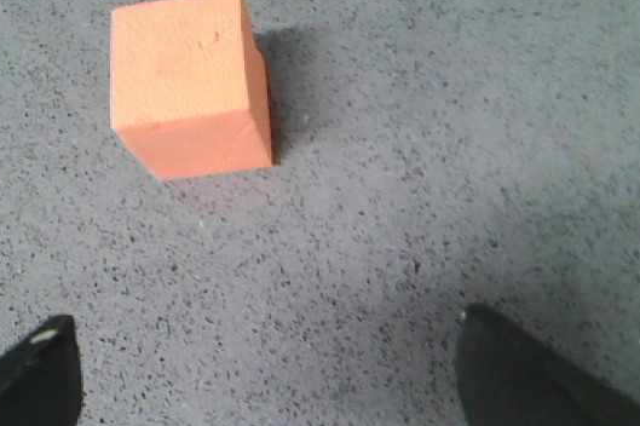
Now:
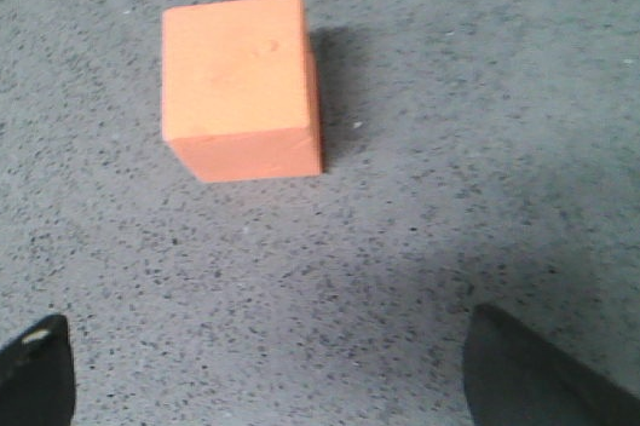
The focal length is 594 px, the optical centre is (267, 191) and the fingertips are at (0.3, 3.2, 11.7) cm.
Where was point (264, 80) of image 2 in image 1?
[206, 68]
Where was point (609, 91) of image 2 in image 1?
[540, 73]
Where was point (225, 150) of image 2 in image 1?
[173, 139]
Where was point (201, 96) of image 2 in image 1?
[147, 85]
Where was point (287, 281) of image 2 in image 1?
[242, 270]
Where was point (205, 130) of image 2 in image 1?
[151, 117]
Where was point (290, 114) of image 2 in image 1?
[232, 98]
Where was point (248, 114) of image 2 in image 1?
[192, 100]
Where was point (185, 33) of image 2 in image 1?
[132, 29]
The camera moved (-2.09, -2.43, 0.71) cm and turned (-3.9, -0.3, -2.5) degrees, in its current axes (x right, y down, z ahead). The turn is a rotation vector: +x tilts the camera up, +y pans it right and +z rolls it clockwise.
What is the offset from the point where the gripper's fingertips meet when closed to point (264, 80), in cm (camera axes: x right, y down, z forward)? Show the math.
Same point in image 1: (206, 68)
Lens distortion: small
With the camera's turn undone = (206, 68) rotated by (3.9, 0.3, 2.5) degrees = (215, 23)
Parallax in y = 23 − 80 = -57 px
Pixels from centre = 23 − 191 = -168 px
Depth = (focal length × move down − pixels from centre × move ahead) ÷ parallax = (594 × (-2.43) − (-168) × 0.71) ÷ (-57) = (-1443.42 − (-119.28)) ÷ (-57) = -1324.14 ÷ (-57) = 23.2 cm
Right of the camera = (x − centre x) × depth ÷ focal length = (264 − 267) × 23.2 ÷ 594 = -0.1 cm
Down from the camera = (y − centre y) × depth ÷ focal length = (80 − 191) × 23.2 ÷ 594 = -4.3 cm
From the fingertips = (right, down, depth) − fingertips = (-0.1, -4.3, 23.2) − (0.3, 3.2, 11.7) = (-0.4, -7.5, 11.5) cm
Would the fingertips close on that exact spot? no
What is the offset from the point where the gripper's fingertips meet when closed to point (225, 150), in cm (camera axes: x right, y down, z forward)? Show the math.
Same point in image 1: (173, 139)
Lens distortion: small
With the camera's turn undone = (173, 139) rotated by (3.9, 0.3, 2.5) degrees = (179, 94)
Parallax in y = 94 − 150 = -56 px
Pixels from centre = 94 − 191 = -97 px
Depth = (focal length × move down − pixels from centre × move ahead) ÷ parallax = (594 × (-2.43) − (-97) × 0.71) ÷ (-56) = (-1443.42 − (-68.87)) ÷ (-56) = -1374.55 ÷ (-56) = 24.5 cm
Right of the camera = (x − centre x) × depth ÷ focal length = (225 − 267) × 24.5 ÷ 594 = -1.7 cm
Down from the camera = (y − centre y) × depth ÷ focal length = (150 − 191) × 24.5 ÷ 594 = -1.7 cm
From the fingertips = (right, down, depth) − fingertips = (-1.7, -1.7, 24.5) − (0.3, 3.2, 11.7) = (-2.0, -4.9, 12.8) cm
Would the fingertips close on that exact spot? no
